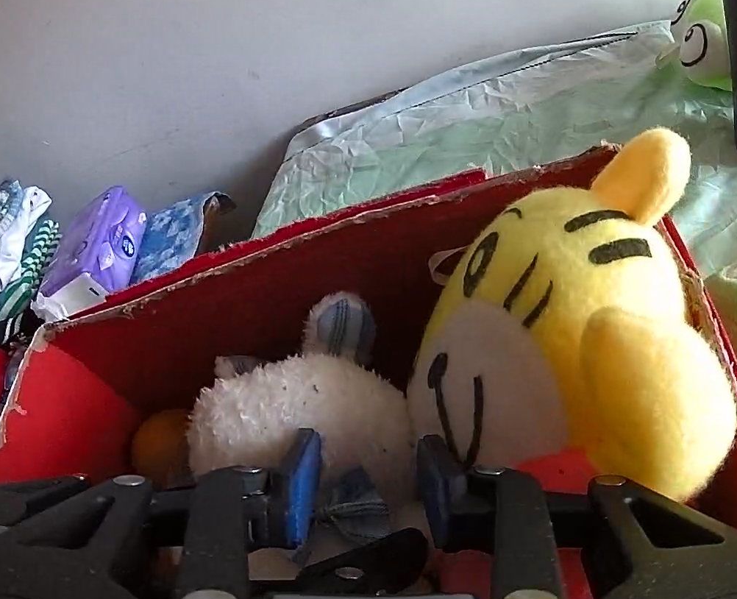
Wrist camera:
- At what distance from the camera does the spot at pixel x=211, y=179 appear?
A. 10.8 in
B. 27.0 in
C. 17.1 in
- B
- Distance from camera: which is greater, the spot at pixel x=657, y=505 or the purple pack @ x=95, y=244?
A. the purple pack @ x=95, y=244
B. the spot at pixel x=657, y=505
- A
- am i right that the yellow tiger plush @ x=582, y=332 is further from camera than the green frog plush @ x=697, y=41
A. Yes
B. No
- B
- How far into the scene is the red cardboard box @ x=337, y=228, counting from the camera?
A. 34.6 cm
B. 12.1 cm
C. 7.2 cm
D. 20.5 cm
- D
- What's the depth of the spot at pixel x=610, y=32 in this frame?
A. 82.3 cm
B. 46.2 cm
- B
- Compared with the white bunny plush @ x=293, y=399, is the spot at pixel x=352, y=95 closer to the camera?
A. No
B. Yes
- A
